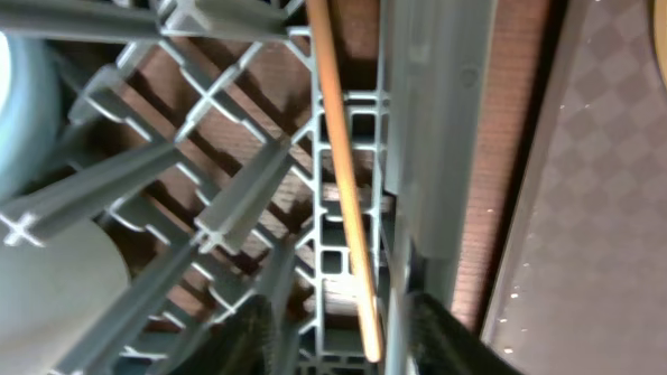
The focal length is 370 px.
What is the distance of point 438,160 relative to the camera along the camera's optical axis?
7.1cm

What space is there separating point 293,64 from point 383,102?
0.149ft

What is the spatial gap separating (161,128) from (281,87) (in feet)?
0.205

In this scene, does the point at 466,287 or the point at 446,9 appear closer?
the point at 446,9

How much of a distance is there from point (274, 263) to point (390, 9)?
11.9 centimetres

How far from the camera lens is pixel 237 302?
0.607 feet

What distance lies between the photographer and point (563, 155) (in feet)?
0.554

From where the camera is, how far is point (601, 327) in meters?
0.201

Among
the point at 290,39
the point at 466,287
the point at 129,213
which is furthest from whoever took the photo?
the point at 466,287

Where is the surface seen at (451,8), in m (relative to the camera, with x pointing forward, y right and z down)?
(0.062, 0.020, -0.031)

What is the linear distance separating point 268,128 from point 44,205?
0.093 m

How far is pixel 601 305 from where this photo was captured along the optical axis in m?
0.196

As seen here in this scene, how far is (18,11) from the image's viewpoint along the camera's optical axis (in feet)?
0.295

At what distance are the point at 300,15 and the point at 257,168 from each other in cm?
6.8

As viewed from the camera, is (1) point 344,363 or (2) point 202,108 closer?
(2) point 202,108

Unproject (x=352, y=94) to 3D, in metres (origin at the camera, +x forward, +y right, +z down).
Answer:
(0.154, 0.008, -0.039)

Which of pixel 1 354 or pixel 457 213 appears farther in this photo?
pixel 1 354

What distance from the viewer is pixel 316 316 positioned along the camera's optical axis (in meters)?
0.195

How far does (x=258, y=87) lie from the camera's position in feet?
0.543

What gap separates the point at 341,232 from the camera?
181 mm

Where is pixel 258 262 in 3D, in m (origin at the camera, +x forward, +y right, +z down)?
(0.200, -0.041, 0.041)

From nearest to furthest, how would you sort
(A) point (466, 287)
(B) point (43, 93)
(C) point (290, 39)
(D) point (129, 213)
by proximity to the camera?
(B) point (43, 93), (C) point (290, 39), (D) point (129, 213), (A) point (466, 287)

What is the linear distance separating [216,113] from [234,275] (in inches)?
3.44
